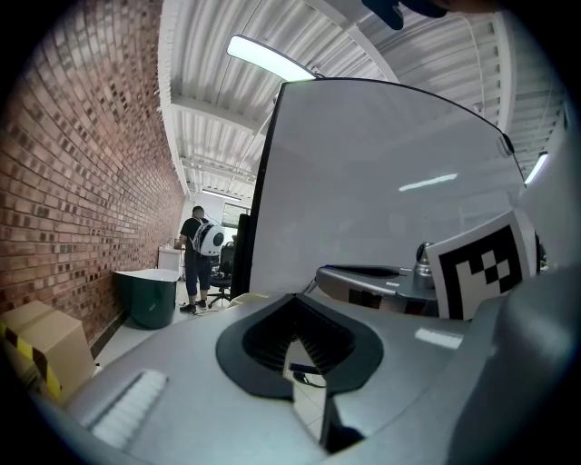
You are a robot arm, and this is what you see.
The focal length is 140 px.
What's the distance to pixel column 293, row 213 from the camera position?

0.9 feet.

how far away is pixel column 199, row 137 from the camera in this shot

6.6 feet.

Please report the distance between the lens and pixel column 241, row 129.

5.6 feet.

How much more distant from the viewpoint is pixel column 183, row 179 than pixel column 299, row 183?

7.9 feet.

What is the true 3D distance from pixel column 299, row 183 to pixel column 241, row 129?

7.0 feet.

